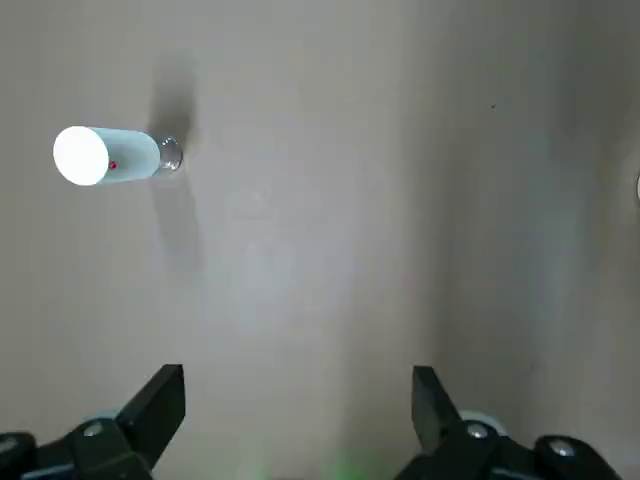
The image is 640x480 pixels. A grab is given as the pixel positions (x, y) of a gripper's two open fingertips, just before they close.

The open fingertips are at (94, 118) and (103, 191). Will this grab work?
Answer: Yes

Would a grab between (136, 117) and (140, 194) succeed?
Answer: No

